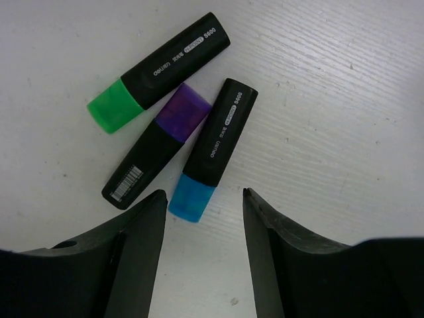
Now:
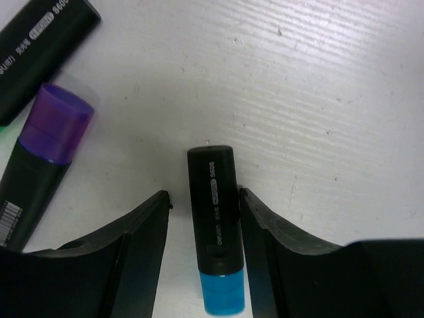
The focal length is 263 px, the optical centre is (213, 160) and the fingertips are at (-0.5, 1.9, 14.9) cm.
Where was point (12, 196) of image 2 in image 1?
[138, 162]
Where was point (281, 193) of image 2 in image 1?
[335, 185]
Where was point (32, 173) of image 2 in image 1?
[159, 146]
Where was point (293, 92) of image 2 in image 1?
[354, 110]
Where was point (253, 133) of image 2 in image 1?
[321, 136]
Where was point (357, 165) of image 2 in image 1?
[396, 169]
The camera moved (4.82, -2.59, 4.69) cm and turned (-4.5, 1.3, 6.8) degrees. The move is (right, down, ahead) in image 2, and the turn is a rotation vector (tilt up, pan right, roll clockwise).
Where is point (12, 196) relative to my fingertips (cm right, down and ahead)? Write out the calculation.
Same point in image 1: (138, 162)
Lens distortion: small
Corrected for the turn = (138, 162) rotated by (4.5, -1.3, -6.8) degrees = (131, 151)
Disparity in x = 131 - 12 = 119 px
Pixels from centre = 131 - 213 = -82 px
Depth = (focal length * move right - pixels from centre * move ahead) / disparity = (263 * 4.82 - (-82) * 4.69) / 119 = (1267.66 - (-384.58)) / 119 = 1652.24 / 119 = 13.9 cm
Right of the camera ~ -10.8 cm
Down from the camera ~ 1.9 cm
From the fingertips = (right, down, depth) - fingertips = (-10.8, 1.9, 13.9) - (-0.5, 1.9, 14.9) = (-10.3, 0.0, -1.0) cm
Between the fingers? no
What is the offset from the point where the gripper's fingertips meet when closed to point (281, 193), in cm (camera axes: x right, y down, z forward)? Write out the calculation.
Same point in image 1: (335, 185)
Lens distortion: small
Corrected for the turn = (335, 185) rotated by (4.5, -1.3, -6.8) degrees = (328, 150)
Disparity in x = 328 - 281 = 47 px
Pixels from centre = 328 - 213 = 115 px
Depth = (focal length * move right - pixels from centre * move ahead) / disparity = (263 * 4.82 - 115 * 4.69) / 47 = (1267.66 - 539.35) / 47 = 728.31 / 47 = 15.5 cm
Right of the camera = (x - centre x) * depth / focal length = (281 - 213) * 15.5 / 263 = 4.0 cm
Down from the camera = (y - centre y) * depth / focal length = (193 - 160) * 15.5 / 263 = 1.9 cm
From the fingertips = (right, down, depth) - fingertips = (4.0, 1.9, 15.5) - (-0.5, 1.9, 14.9) = (4.5, 0.0, 0.6) cm
Between the fingers? maybe
